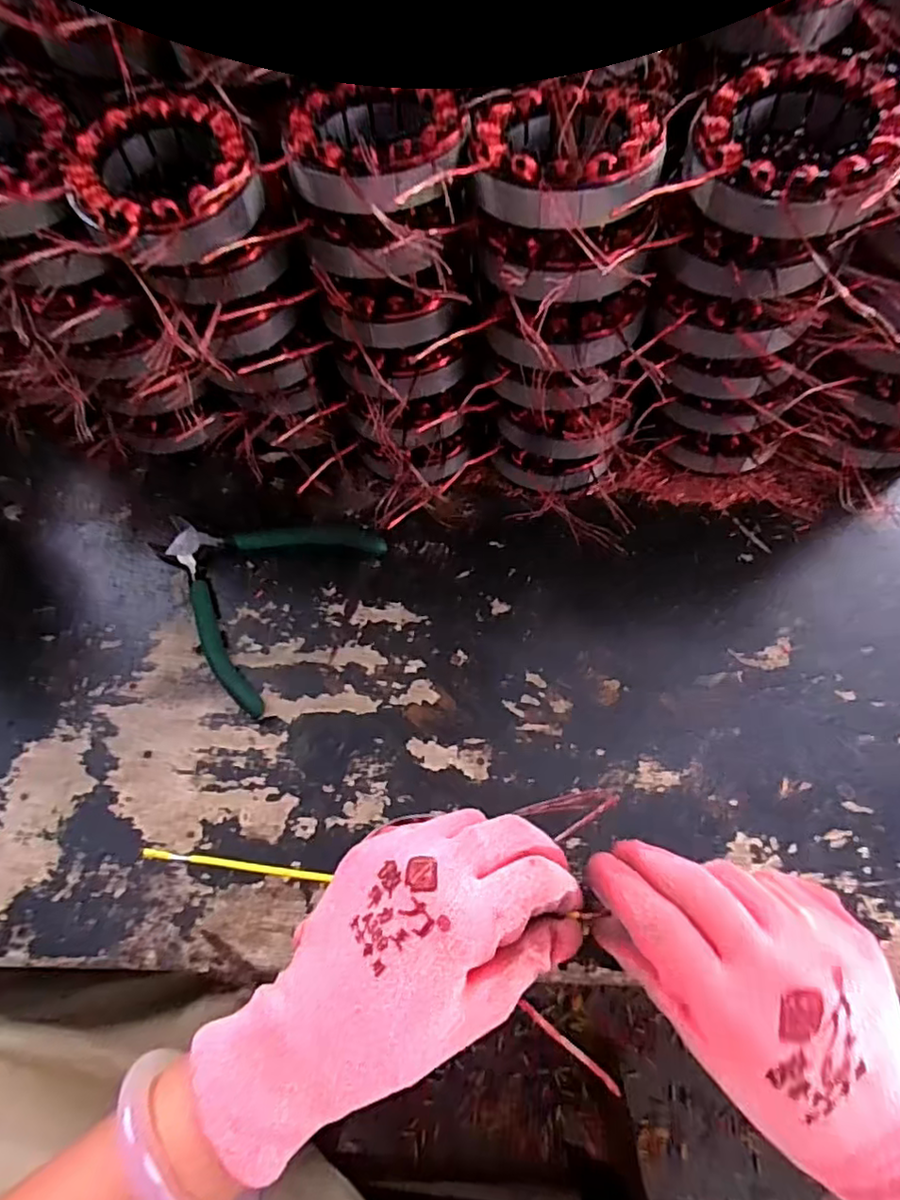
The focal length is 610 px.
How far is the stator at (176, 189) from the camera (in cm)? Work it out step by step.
Edges: (65, 179), (262, 179)
True size across the view ≈ 9.2 cm
Apparent size = 262 - 65 = 197 px
Distance = focal length × true size / apparent size = 610 × 9.2 / 197 = 28.5 cm
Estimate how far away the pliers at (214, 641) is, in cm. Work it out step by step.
Edges: (152, 548), (386, 548)
True size across the view ≈ 14.8 cm
Apparent size = 386 - 152 = 234 px
Distance = focal length × true size / apparent size = 610 × 14.8 / 234 = 38.6 cm
